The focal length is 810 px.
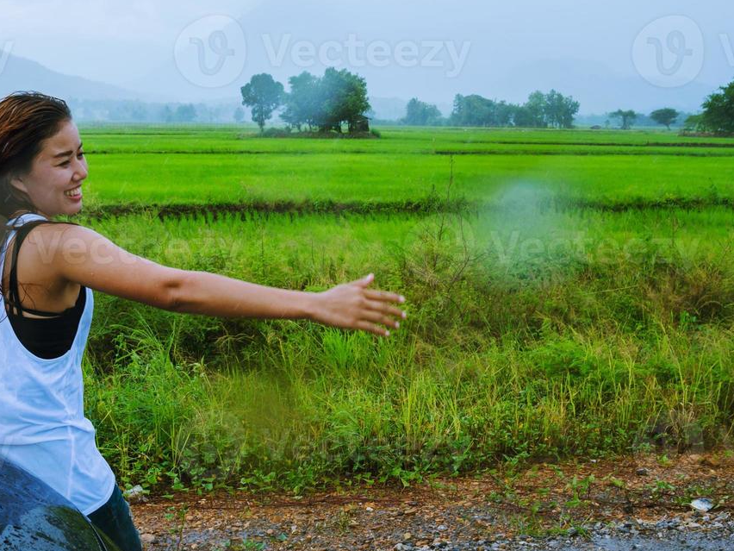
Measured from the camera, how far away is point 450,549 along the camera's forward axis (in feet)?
10.3

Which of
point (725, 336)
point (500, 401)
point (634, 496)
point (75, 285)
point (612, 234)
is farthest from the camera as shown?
point (612, 234)

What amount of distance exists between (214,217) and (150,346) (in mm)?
5501

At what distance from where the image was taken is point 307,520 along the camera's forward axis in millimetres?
3352

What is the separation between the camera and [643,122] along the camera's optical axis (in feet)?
53.1

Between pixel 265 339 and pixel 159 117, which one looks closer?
pixel 265 339

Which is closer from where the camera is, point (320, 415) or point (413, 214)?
point (320, 415)

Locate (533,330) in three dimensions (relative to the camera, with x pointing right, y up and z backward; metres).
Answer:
(1.16, -0.39, -5.86)

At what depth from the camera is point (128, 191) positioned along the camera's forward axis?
35.7 ft

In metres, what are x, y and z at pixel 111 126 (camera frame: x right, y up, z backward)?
(-8.79, 5.15, -27.01)

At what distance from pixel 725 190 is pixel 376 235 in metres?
4.83

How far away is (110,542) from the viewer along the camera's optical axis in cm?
169

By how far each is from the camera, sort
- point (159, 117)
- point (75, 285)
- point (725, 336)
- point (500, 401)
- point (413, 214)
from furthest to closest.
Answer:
point (159, 117) > point (413, 214) > point (725, 336) > point (500, 401) > point (75, 285)

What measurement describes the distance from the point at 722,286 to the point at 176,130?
20903 mm

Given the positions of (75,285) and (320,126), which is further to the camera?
(320,126)

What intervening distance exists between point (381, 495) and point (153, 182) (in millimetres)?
9375

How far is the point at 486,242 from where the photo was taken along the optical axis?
21.3 ft

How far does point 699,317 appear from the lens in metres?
6.37

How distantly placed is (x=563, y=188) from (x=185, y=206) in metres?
5.20

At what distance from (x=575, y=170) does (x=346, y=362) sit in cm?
909

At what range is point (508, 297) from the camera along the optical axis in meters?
5.97

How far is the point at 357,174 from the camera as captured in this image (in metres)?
12.8

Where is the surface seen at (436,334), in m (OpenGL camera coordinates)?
(0.46, -0.40, -5.54)
